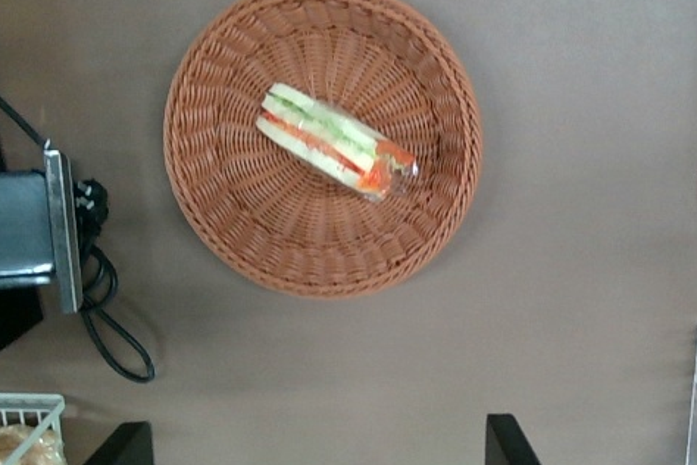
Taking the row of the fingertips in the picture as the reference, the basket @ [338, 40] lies above it.
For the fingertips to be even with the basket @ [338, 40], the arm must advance 41.0 centimetres.
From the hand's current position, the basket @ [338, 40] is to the left.
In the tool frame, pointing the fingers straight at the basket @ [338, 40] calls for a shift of 4.3 centimetres to the left and 16.9 centimetres up.
